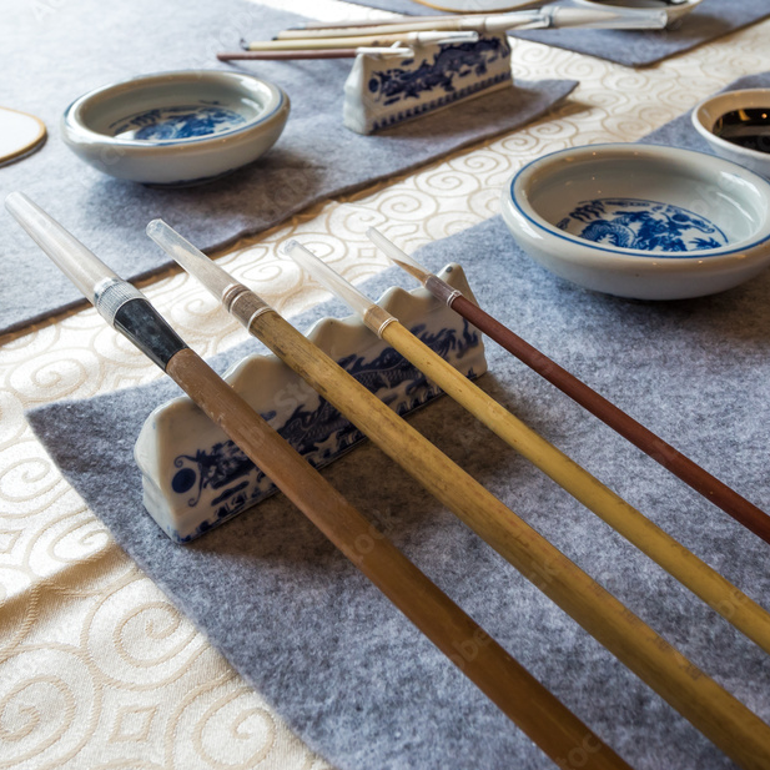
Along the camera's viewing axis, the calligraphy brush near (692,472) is 25.1 cm out.
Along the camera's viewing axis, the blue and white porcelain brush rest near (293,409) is 27.2 cm out.
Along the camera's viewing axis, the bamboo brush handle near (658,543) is 22.3 cm out.
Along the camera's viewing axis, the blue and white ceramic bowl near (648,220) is 37.6 cm out.
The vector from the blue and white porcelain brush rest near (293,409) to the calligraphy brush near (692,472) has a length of 11.4 cm.
